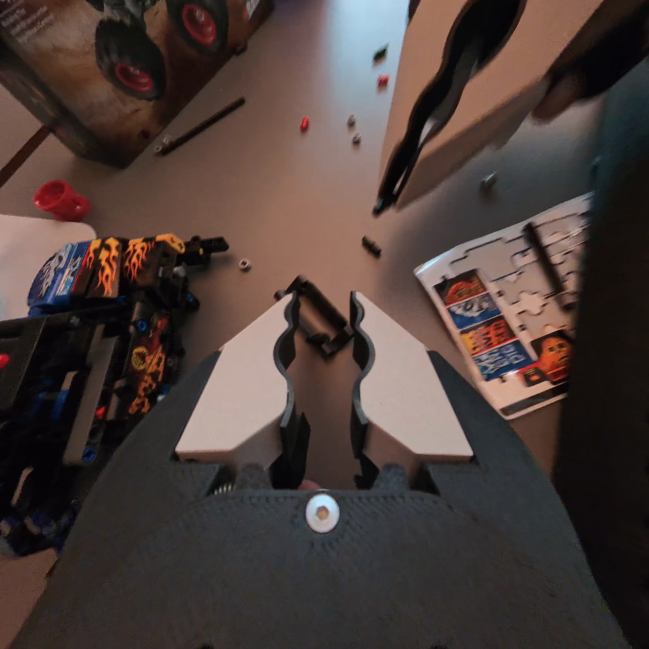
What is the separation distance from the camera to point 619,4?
0.269ft

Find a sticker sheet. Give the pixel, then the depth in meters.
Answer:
(502, 316), 0.168 meters

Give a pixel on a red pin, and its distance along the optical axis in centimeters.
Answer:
(304,123), 23.9 centimeters

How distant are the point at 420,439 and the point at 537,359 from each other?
0.136m

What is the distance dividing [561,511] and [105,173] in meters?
0.372

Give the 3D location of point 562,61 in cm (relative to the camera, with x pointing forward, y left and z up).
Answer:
(9.0, -7.9, 8.7)

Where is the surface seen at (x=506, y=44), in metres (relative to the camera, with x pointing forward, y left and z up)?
(0.097, -0.065, 0.099)

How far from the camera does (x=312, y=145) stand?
23.7 centimetres

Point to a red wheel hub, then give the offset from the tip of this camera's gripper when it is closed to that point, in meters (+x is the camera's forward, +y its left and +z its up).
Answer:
(60,200), offset (0.071, 0.215, 0.086)

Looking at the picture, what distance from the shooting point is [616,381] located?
0.436ft

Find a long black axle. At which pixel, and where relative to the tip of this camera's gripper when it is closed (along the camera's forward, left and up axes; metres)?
[203,124], offset (0.107, 0.114, 0.174)

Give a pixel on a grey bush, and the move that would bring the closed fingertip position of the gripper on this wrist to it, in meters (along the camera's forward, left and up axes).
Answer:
(244,263), offset (0.052, 0.060, 0.030)

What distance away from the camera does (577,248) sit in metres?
0.176

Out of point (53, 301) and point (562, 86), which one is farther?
point (53, 301)

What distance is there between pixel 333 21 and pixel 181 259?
1.038 feet

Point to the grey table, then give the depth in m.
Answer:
[281,196], 0.222 m

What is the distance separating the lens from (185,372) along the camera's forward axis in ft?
0.594

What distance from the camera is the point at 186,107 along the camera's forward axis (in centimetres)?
27.7

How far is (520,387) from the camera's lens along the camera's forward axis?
153 millimetres

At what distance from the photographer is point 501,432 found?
6.7 centimetres

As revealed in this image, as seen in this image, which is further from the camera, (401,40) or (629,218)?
(401,40)

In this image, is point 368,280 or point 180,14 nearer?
point 368,280

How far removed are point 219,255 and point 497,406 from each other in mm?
211
